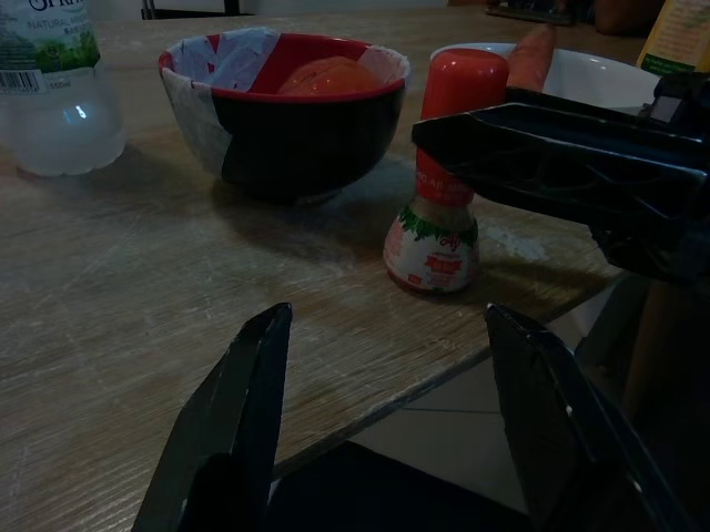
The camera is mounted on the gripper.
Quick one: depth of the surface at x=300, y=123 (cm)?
18.9 centimeters
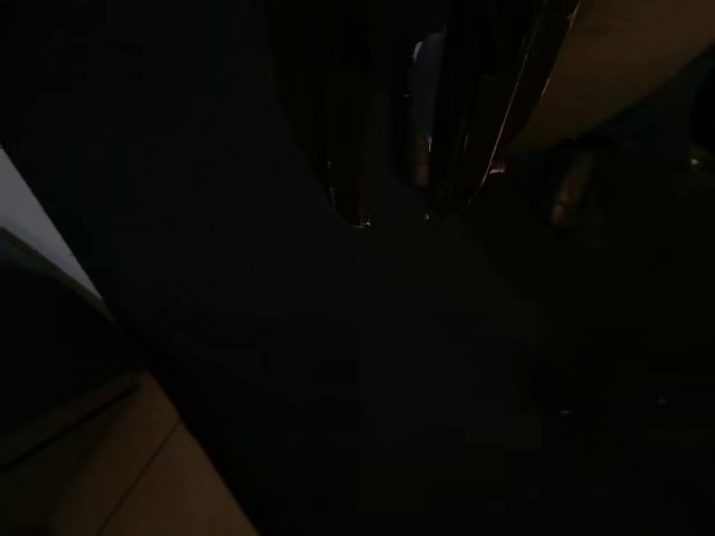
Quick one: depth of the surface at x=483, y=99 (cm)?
7.2 centimeters
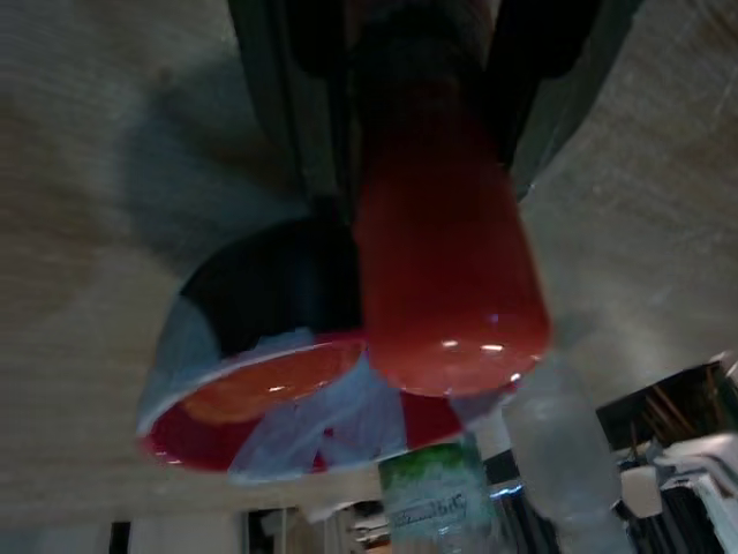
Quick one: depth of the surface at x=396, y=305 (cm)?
6.6 centimeters
